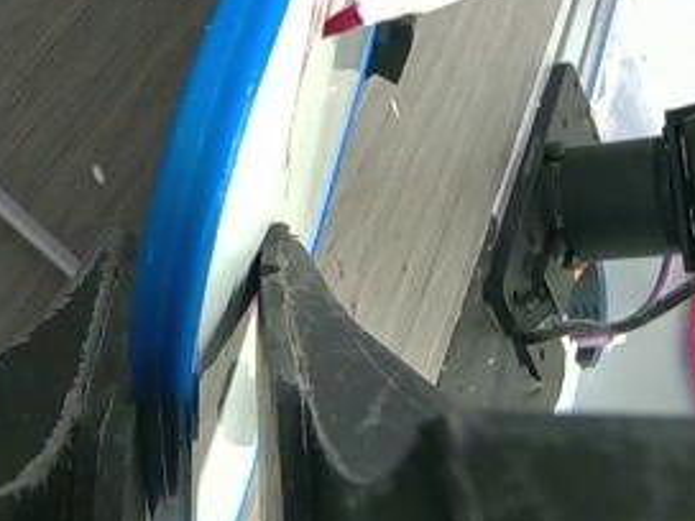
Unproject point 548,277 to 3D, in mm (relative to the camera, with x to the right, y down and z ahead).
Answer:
(100, 7, 533)

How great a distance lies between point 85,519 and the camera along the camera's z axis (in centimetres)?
6.3

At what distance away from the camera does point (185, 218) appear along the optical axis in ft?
0.32

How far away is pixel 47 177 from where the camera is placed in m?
0.25

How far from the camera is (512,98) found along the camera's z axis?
1.804 feet

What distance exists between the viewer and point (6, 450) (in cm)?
7.2

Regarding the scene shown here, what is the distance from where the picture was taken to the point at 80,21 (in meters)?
0.26

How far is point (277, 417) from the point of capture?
0.09 metres

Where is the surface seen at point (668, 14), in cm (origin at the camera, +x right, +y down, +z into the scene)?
(25.2, -19.6, 81.0)

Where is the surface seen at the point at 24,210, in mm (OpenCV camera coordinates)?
(-80, -12, 240)

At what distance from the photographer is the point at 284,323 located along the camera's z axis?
10.6 cm

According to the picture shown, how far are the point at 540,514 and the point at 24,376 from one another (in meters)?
0.07

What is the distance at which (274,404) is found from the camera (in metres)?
0.09
